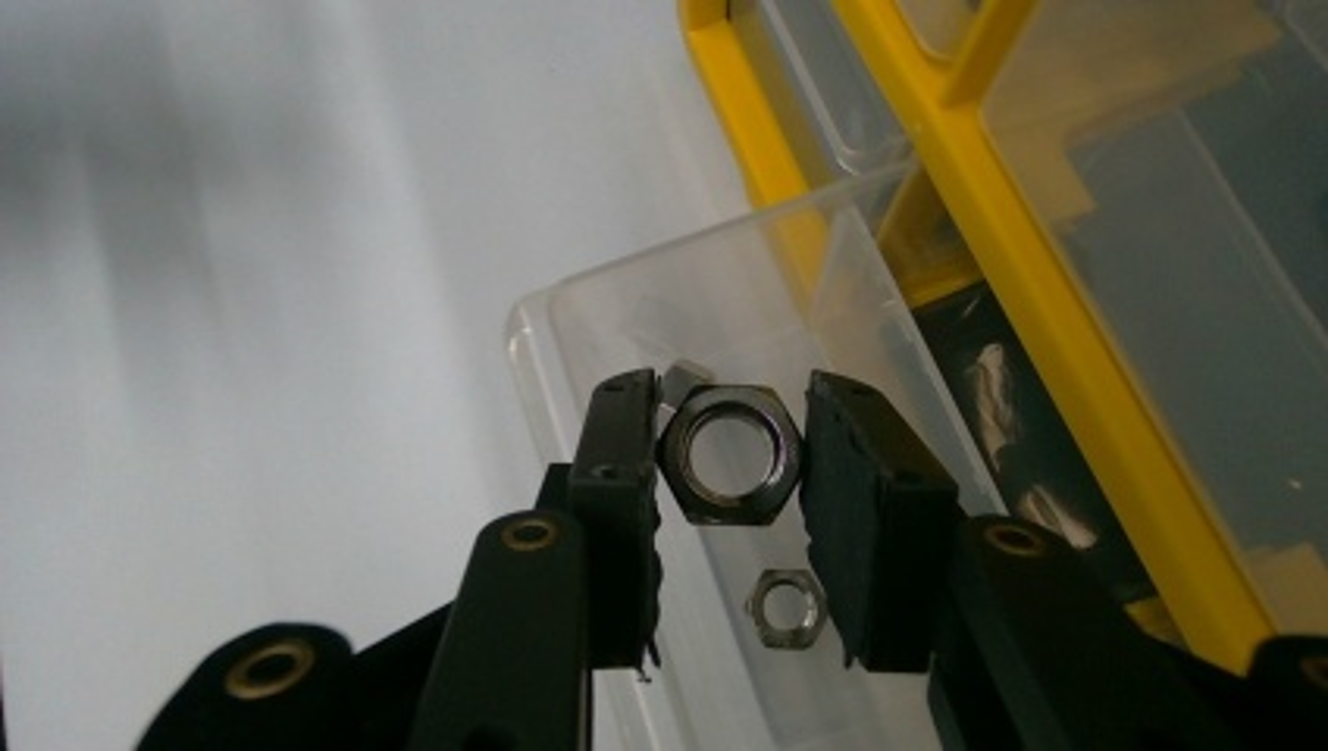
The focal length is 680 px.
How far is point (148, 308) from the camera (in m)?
0.266
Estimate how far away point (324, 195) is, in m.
0.275
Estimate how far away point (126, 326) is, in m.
0.264
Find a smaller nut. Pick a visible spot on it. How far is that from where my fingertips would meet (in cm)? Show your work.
Where the fingertips would meet: pixel (716, 414), depth ≈ 11.2 cm
Smaller nut: pixel (793, 636), depth ≈ 19.0 cm
Forward = object depth − fingertip depth = 19.0 − 11.2 = 7.8 cm
Right of the fingertips ≈ 2.8 cm
Down from the fingertips ≈ 6.7 cm
Distance = √(forward² + right² + down²) = √(7.8² + 2.8² + 6.7²) = 10.7 cm
